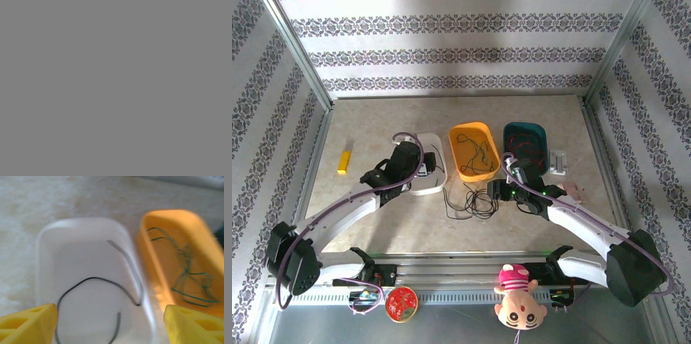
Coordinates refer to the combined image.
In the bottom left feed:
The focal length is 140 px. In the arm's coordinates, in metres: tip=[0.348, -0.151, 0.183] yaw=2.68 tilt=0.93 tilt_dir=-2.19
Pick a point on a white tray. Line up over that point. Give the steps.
White tray: at (70, 228)
Where the gripper would land: (90, 322)
Error right in the image ≈ -0.053 m
Error up in the image ≈ 0.163 m
Image right, in the arm's axes = (cos(yaw), sin(yaw)) = (cos(2.68), sin(2.68)) = (-0.895, 0.445)
Image up, in the arm's axes = (-sin(yaw), cos(yaw)) = (-0.445, -0.895)
Move = error right × image right + error up × image up = -0.053 × (-0.895, 0.445) + 0.163 × (-0.445, -0.895) = (-0.025, -0.169) m
Target = tip + move = (0.348, -0.151) + (-0.025, -0.169) = (0.323, -0.320) m
Distance to move = √((-0.025)² + (-0.169)²) = 0.171 m
Already lined up (within 0.02 m)? 0.171 ≥ 0.02, so no
